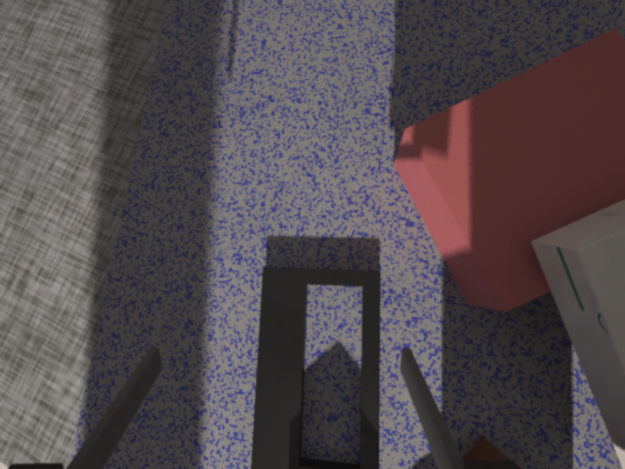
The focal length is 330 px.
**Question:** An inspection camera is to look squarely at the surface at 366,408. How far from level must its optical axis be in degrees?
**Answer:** about 90°

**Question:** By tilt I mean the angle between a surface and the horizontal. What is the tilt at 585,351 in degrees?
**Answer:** about 90°

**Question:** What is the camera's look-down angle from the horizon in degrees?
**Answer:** about 79°

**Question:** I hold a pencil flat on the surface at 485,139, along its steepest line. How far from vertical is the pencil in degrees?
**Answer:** about 90°

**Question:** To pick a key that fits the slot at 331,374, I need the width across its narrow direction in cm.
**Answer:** about 3.7 cm

